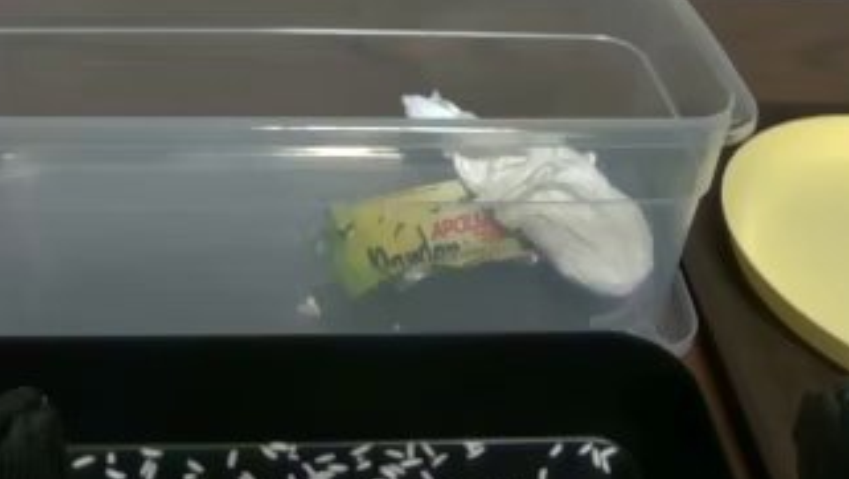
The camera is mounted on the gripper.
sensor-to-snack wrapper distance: 11.3 in
